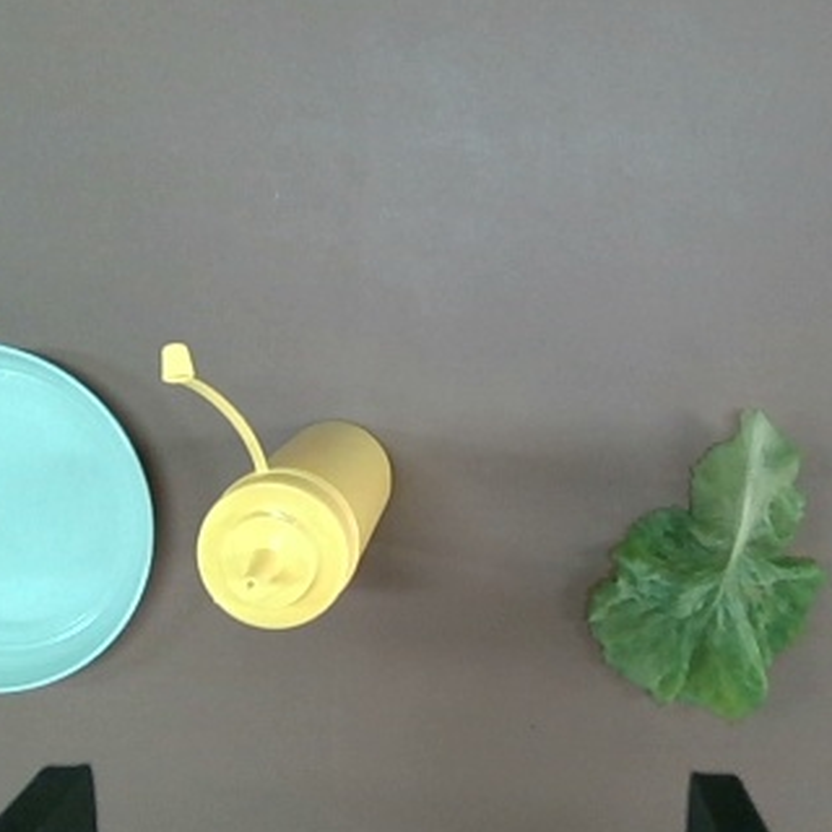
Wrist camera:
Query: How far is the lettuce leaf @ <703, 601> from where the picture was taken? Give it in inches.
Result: 21.6 inches
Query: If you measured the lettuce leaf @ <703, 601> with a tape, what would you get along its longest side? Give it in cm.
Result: 15.8 centimetres
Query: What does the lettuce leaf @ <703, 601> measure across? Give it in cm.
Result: 10.5 centimetres
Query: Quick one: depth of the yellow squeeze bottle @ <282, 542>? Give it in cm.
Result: 39.0 centimetres
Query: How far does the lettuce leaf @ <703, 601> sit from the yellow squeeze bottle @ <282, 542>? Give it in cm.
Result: 26.0 centimetres
